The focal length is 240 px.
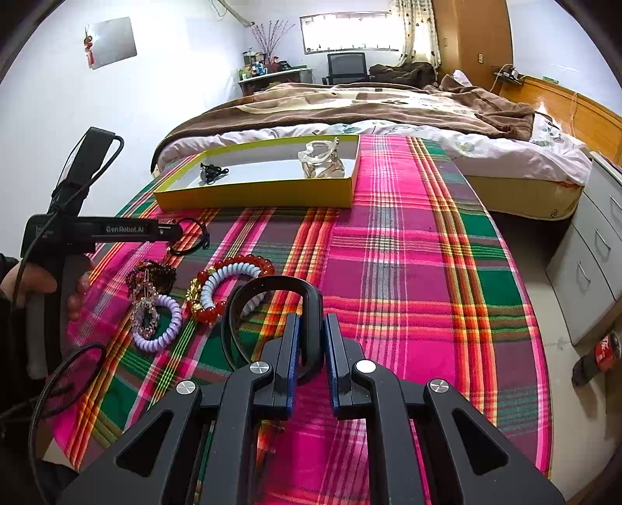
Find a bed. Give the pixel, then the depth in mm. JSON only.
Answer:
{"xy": [350, 105], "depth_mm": 870}

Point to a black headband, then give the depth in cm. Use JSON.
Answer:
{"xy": [272, 281], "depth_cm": 14.4}

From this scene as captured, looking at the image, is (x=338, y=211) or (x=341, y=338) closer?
(x=341, y=338)

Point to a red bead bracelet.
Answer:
(248,262)

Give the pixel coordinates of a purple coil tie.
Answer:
(159, 330)

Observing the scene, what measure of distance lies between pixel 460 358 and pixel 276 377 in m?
0.12

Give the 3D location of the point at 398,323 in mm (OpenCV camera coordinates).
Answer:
(57, 40, 143)

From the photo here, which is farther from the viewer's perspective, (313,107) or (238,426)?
(313,107)

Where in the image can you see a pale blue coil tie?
[229,272]

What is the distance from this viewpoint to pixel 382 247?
19.3 centimetres

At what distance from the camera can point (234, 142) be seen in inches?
28.07

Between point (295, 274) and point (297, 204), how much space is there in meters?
0.09

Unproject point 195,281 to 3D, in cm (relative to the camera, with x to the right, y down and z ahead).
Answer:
(-9.4, 1.7, 18.2)

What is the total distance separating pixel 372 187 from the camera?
26.3cm

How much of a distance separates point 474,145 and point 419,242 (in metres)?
0.63

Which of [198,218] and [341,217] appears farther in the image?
[198,218]

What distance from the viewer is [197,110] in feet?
5.29

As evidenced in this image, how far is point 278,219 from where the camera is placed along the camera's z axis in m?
0.24

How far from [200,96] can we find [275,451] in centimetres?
236.9

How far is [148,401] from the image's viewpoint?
0.385ft

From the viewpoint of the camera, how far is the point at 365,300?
159mm

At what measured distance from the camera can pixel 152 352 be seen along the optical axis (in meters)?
0.14
